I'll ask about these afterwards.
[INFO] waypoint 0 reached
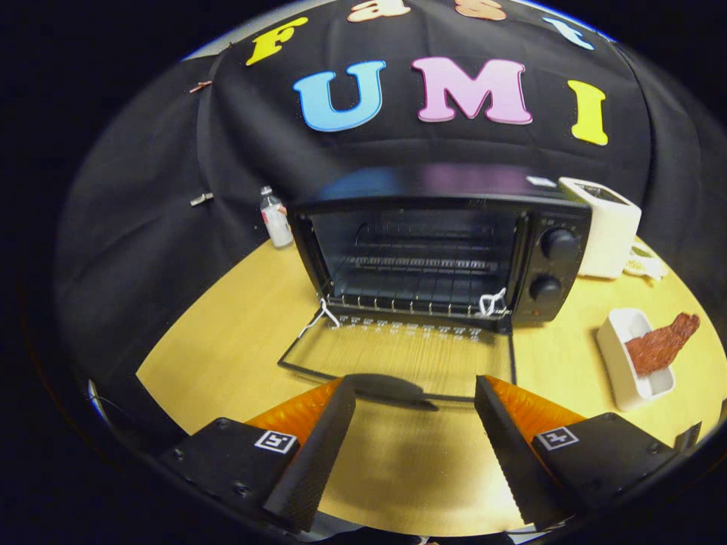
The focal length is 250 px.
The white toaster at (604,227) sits 241 millimeters from the camera.
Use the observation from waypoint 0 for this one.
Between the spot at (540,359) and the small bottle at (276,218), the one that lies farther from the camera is the small bottle at (276,218).
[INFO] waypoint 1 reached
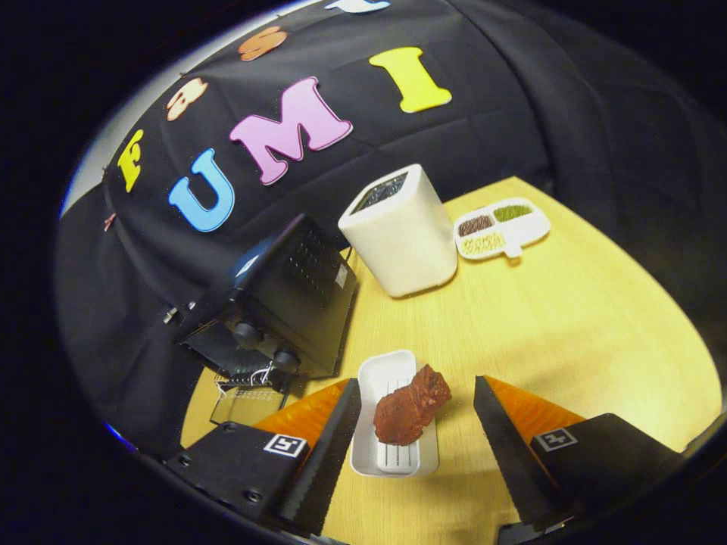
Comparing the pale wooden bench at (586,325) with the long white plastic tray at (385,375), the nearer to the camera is the pale wooden bench.
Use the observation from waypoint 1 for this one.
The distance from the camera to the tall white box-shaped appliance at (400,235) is 296 millimeters.
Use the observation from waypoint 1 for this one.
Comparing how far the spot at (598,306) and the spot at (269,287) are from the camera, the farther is the spot at (269,287).
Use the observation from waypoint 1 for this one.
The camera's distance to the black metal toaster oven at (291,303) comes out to 289 millimeters.
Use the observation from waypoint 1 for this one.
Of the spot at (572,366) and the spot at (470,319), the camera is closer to the spot at (572,366).
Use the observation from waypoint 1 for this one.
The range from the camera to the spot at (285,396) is 320 millimeters.
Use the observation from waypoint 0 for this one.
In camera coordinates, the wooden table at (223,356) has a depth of 348 millimeters.
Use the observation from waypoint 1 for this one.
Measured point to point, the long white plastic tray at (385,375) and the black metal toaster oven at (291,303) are 145 millimeters apart.
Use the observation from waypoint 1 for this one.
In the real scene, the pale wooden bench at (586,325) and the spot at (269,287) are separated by 336 millimeters, point to point.
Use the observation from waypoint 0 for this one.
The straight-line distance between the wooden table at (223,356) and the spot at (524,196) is 481 millimeters.
